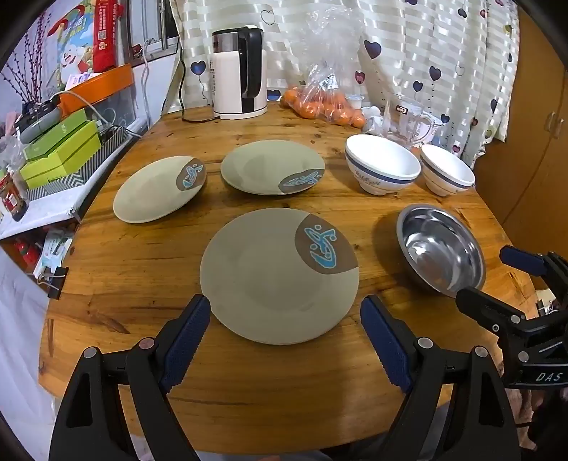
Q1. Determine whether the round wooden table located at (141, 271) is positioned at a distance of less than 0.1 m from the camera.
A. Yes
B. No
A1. B

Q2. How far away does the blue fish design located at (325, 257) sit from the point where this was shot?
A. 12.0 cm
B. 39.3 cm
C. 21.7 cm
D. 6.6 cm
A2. C

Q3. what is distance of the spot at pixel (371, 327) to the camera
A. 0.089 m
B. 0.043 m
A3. A

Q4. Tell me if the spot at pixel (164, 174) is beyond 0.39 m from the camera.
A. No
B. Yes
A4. A

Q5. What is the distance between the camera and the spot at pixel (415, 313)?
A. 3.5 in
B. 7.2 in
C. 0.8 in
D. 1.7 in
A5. B

